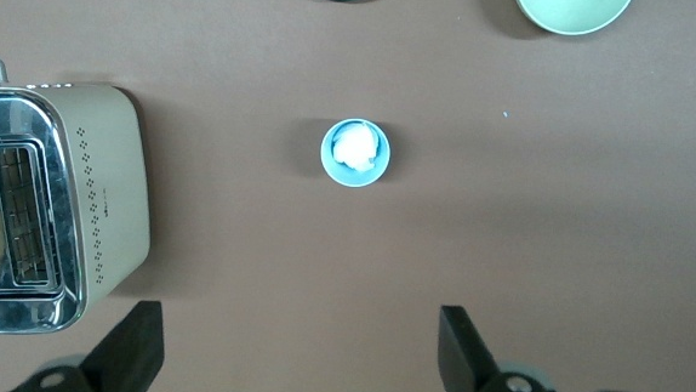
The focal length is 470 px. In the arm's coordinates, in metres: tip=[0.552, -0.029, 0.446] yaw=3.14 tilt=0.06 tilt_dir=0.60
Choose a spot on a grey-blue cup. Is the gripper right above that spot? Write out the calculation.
Grey-blue cup: at (355, 152)
Spot straight below the gripper: (341, 161)
Gap right in the picture ≈ 0.019 m
Gap up in the picture ≈ 0.011 m
Picture right, in the arm's axes = (cos(yaw), sin(yaw)) = (cos(3.14), sin(3.14)) = (-1.000, 0.002)
Picture up, in the arm's axes = (-sin(yaw), cos(yaw)) = (-0.002, -1.000)
Move = gap right × picture right + gap up × picture up = 0.019 × (-1.000, 0.002) + 0.011 × (-0.002, -1.000) = (-0.019, -0.011) m
New position = tip + move = (0.552, -0.029) + (-0.019, -0.011) = (0.533, -0.040) m
Distance to move = √((-0.019)² + (-0.011)²) = 0.022 m
Lined up (within 0.02 m)? 0.022 ≥ 0.02, so no
